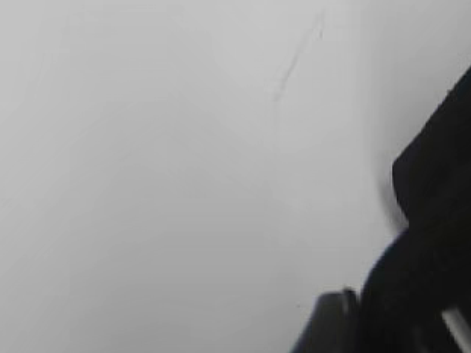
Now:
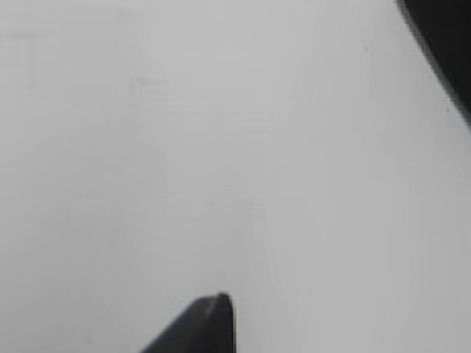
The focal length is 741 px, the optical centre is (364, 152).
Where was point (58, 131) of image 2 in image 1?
out of view
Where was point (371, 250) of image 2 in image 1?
out of view
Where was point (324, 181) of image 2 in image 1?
out of view
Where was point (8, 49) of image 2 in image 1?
out of view
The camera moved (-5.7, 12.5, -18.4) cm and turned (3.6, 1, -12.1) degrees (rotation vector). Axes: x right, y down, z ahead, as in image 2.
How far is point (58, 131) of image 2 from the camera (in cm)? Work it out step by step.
Same point in image 1: out of view, so can't triangulate
Estimated depth ~ 38.9 cm
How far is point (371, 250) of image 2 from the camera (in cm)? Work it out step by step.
Same point in image 1: out of view, so can't triangulate
Estimated depth ~ 37.8 cm
